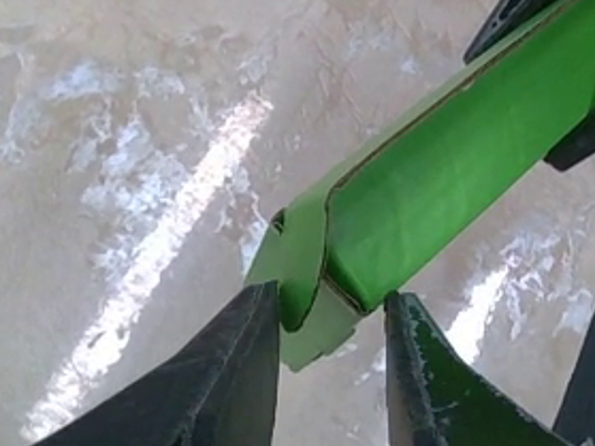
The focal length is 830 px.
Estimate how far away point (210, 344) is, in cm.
11.1
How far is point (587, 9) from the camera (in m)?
0.180
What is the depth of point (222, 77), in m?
0.362
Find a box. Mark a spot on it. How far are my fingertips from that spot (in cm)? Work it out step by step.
Where the fingertips would meet: at (330, 304), depth ≈ 14.8 cm
Box: at (534, 107), depth ≈ 17.0 cm
Forward = object depth − fingertip depth = 17.0 − 14.8 = 2.2 cm
Right of the fingertips ≈ 4.0 cm
Down from the fingertips ≈ -3.7 cm
Distance = √(forward² + right² + down²) = √(2.2² + 4.0² + (-3.7)²) = 5.9 cm
